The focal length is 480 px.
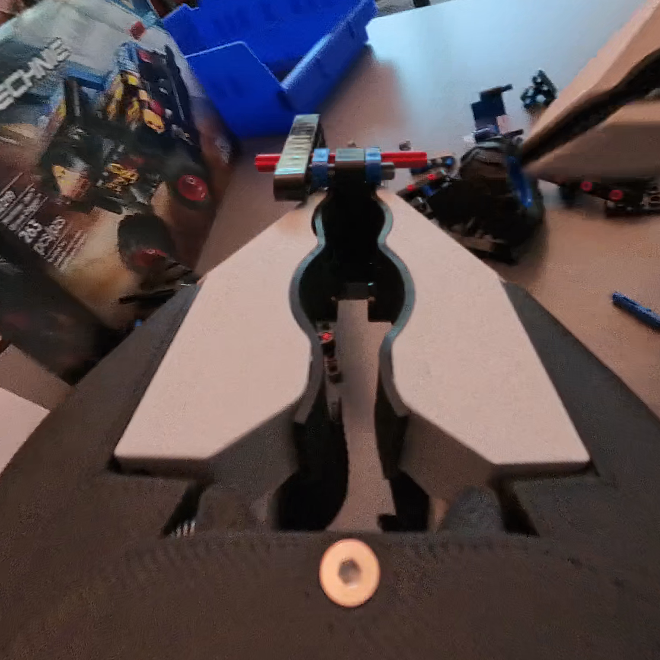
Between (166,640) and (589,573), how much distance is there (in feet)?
0.138

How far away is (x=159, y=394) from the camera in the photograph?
77 millimetres

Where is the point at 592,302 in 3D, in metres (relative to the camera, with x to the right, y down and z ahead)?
(0.127, -0.016, 0.224)

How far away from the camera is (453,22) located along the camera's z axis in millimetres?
458

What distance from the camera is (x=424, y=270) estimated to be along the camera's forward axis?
3.80 inches

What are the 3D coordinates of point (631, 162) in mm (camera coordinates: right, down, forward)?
(73, -41, 104)

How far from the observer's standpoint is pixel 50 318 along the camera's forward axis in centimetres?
29.6

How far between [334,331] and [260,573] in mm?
230

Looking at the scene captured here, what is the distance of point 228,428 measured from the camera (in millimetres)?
72

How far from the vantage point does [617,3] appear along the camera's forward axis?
353 millimetres

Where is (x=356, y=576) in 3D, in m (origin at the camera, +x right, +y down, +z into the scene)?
(0.003, 0.025, 0.057)

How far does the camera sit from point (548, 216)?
0.262 m

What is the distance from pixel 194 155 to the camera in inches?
15.67

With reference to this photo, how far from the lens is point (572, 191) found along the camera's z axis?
25.7 centimetres
